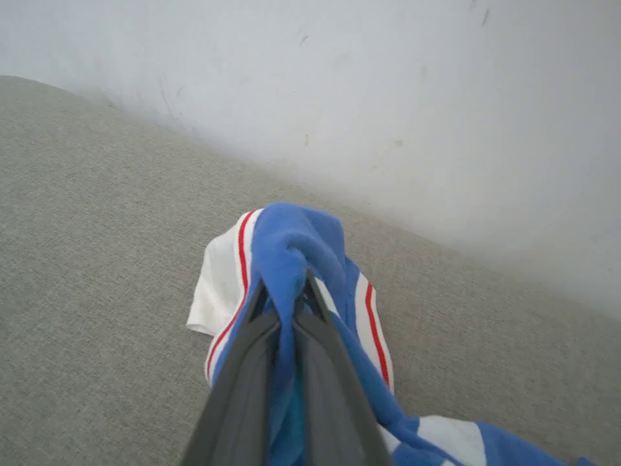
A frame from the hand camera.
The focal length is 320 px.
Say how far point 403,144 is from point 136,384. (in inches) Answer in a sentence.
The straight-line distance between point 403,144 and point 136,384 is 15.0 inches.

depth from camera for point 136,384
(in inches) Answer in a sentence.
In this image, the depth of point 136,384 is roughly 7.8 inches.

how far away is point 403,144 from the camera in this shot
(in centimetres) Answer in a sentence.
Relative to the camera, point 403,144 sits at a depth of 41.5 centimetres.

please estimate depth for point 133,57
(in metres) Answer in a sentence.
The distance from the camera to point 133,57 is 0.488 metres.

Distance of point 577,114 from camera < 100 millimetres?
no

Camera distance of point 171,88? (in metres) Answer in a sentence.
Point 171,88 has a depth from the camera of 0.503 metres.

